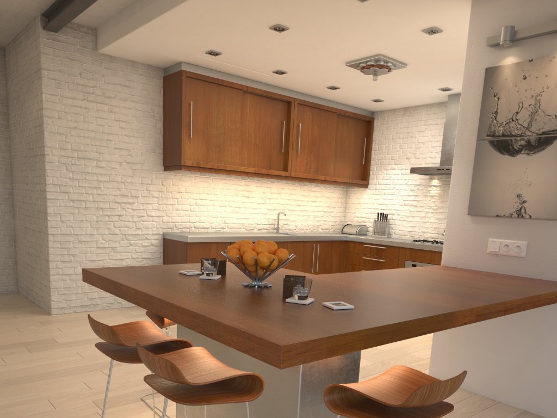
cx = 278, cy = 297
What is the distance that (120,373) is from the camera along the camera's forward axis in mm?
3598

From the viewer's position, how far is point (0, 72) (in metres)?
5.81

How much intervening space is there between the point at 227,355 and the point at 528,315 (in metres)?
2.16

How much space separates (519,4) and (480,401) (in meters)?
2.69

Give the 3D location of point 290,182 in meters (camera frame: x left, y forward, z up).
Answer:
(-0.17, 7.07, 1.71)

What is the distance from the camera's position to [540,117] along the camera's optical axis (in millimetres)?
3043

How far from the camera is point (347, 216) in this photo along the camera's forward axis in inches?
312

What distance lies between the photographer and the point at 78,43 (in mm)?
4905

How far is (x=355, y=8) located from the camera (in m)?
3.62

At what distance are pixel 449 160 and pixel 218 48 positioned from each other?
3.23 meters

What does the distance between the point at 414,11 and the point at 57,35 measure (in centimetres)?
349

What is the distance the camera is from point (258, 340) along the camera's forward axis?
1.43 meters

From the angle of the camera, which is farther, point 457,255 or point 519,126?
point 457,255

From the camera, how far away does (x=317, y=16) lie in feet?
12.4

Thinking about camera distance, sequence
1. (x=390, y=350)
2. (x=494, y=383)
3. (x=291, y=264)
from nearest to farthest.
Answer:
(x=494, y=383) → (x=390, y=350) → (x=291, y=264)

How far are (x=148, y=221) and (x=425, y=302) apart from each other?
4.36 metres

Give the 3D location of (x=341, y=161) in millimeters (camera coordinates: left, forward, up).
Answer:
(-957, 7164, 2046)

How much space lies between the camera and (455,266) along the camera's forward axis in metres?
3.61

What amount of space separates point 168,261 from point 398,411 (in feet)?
15.0

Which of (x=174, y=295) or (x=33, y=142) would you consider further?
(x=33, y=142)

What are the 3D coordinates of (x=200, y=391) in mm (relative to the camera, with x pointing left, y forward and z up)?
(295, 1802, -358)

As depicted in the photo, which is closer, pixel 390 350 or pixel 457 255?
pixel 457 255

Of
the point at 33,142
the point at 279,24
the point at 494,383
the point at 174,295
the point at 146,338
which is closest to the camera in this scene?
the point at 174,295
